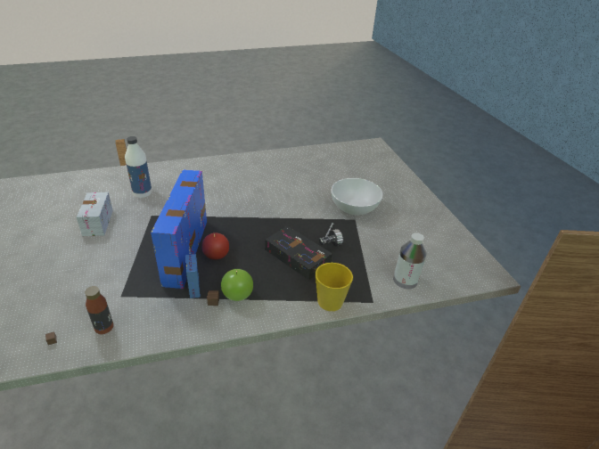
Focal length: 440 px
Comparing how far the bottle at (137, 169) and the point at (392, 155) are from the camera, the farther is the point at (392, 155).
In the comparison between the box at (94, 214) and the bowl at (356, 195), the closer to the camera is the box.
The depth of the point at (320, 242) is 4.2 ft.
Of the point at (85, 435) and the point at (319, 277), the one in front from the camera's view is the point at (319, 277).
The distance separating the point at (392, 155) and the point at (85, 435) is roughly 5.1 ft.
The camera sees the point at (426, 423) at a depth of 5.7 ft.
